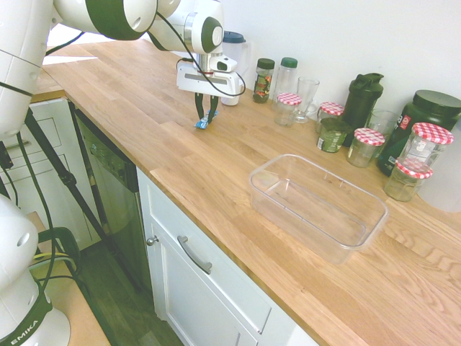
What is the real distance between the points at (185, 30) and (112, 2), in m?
0.401
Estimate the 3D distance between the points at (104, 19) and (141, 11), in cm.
4.4
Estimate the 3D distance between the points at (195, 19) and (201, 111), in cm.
29.9
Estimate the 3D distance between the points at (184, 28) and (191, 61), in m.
0.169
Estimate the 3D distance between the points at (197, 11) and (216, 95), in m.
0.241
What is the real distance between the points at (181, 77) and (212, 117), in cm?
15.5
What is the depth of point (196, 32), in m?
0.676
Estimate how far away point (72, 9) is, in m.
0.332
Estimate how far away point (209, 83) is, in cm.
85.1
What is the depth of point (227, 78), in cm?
82.2
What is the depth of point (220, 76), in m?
0.825
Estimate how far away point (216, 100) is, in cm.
87.7
